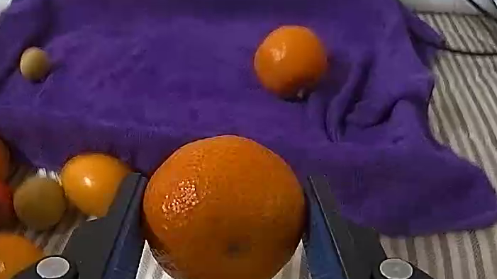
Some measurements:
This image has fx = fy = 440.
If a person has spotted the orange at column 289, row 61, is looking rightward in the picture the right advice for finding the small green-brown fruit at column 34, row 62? no
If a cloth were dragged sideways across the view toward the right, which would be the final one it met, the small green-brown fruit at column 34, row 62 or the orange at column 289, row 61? the orange
